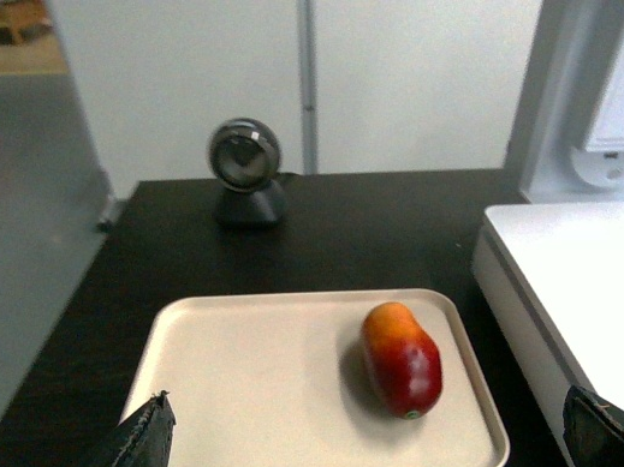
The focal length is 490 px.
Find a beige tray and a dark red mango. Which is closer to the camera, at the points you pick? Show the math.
Beige tray: pixel (265, 397), depth ≈ 41.6 cm
Dark red mango: pixel (400, 358), depth ≈ 37.6 cm
Compare the depths: 37.6 < 41.6
Closer to the camera: dark red mango
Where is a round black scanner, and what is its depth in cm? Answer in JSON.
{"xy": [247, 171], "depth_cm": 60.4}
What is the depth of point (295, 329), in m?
0.48
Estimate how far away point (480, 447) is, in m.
0.37
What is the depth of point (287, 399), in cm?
41.4
